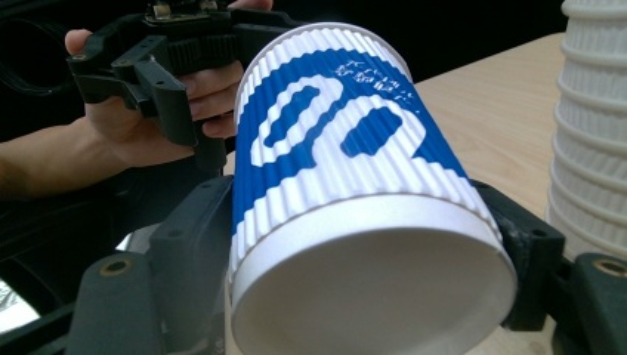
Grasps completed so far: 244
Find the distance between the spot at pixel (447, 120) and the camera. Measure in centimeters. Just the number.
=> 37.7
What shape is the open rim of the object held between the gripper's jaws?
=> Round, like a circle
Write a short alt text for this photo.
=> A gripper holds a blue and white ribbed paper cup above a light wooden table, with a person's hand behind it.
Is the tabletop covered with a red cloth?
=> No, the tabletop is bare, light-coloured wood.
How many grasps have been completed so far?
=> So far, 244 grasps have been completed.
